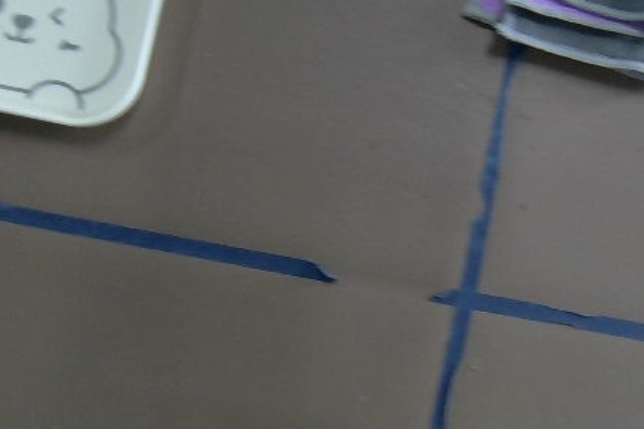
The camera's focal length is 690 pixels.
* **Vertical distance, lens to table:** 38 centimetres
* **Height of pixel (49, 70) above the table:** 0 centimetres
